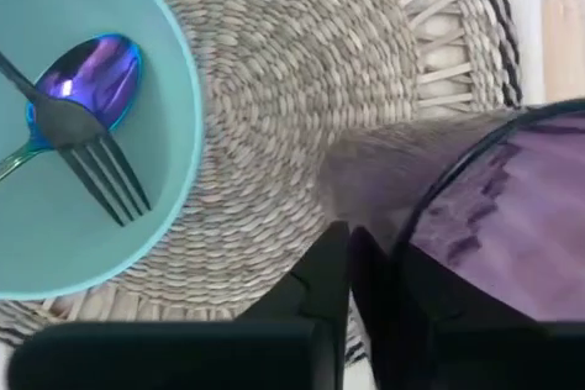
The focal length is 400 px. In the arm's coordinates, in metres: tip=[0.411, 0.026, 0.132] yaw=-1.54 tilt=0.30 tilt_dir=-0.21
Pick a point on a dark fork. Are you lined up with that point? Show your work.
Dark fork: pixel (98, 157)
Where the gripper would land: (320, 187)
Offset right in the picture ≈ -0.115 m
Offset up in the picture ≈ 0.020 m
Picture right, in the arm's axes = (cos(yaw), sin(yaw)) = (cos(-1.54), sin(-1.54)) = (0.031, -1.000)
Picture up, in the arm's axes = (-sin(yaw), cos(yaw)) = (1.000, 0.031)
Move = offset right × picture right + offset up × picture up = -0.115 × (0.031, -1.000) + 0.020 × (1.000, 0.031) = (0.016, 0.116) m
Target = tip + move = (0.411, 0.026) + (0.016, 0.116) = (0.427, 0.142) m
Distance to move = √(0.016² + 0.116²) = 0.117 m
Lined up (within 0.02 m)? 0.117 ≥ 0.02, so no
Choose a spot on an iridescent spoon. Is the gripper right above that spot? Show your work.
Iridescent spoon: pixel (91, 75)
Where the gripper would land: (320, 187)
Offset right in the picture ≈ -0.117 m
Offset up in the picture ≈ 0.061 m
Picture right, in the arm's axes = (cos(yaw), sin(yaw)) = (cos(-1.54), sin(-1.54)) = (0.031, -1.000)
Picture up, in the arm's axes = (-sin(yaw), cos(yaw)) = (1.000, 0.031)
Move = offset right × picture right + offset up × picture up = -0.117 × (0.031, -1.000) + 0.061 × (1.000, 0.031) = (0.057, 0.119) m
Target = tip + move = (0.411, 0.026) + (0.057, 0.119) = (0.468, 0.145) m
Distance to move = √(0.057² + 0.119²) = 0.132 m
Lined up (within 0.02 m)? 0.132 ≥ 0.02, so no
